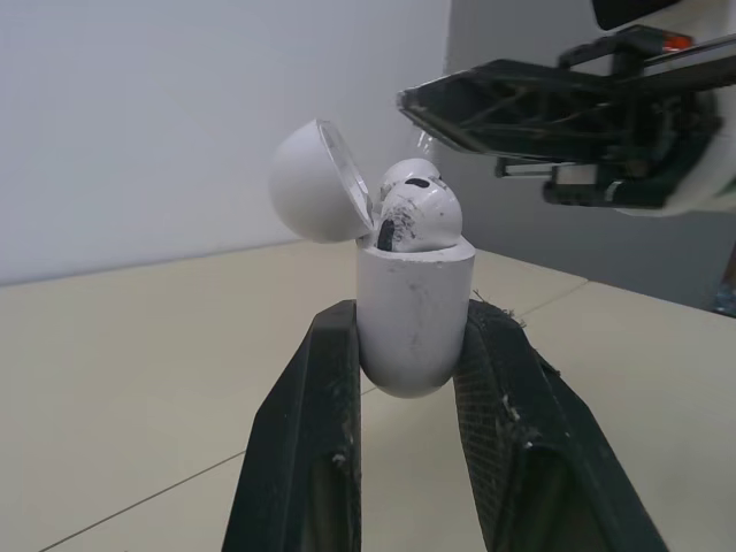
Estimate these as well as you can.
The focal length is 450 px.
Question: Which is nearer to the camera, would you say: the surface at (366, 358) or the surface at (626, 161)?
A. the surface at (626, 161) B. the surface at (366, 358)
Answer: B

Question: If I drew a straight line from the surface at (424, 170) to the surface at (626, 161), how long would it be?
A. 0.176 meters B. 0.099 meters C. 0.313 meters
Answer: B

Question: what depth is the surface at (438, 340) at
A. 0.077 meters B. 0.035 meters
Answer: A

Question: What depth would a depth sensor at the camera report for the surface at (684, 186)?
A. 0.150 meters B. 0.277 meters C. 0.512 meters D. 0.945 meters
Answer: A

